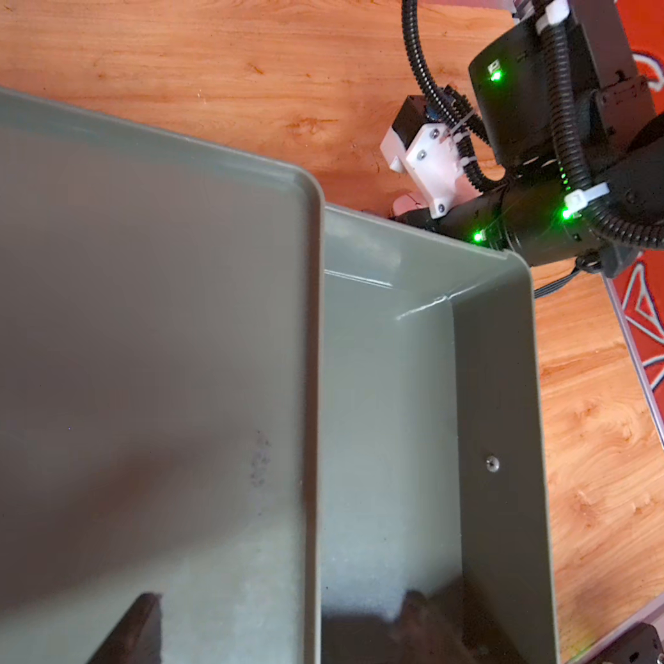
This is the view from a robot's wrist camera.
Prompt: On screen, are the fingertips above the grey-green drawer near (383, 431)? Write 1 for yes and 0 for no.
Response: 0.

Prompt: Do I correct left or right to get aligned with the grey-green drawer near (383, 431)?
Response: Should be right.

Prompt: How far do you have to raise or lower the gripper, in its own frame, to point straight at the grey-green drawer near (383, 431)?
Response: Shift 43 millimetres down.

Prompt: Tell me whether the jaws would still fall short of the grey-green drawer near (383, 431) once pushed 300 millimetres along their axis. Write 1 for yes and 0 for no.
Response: 0

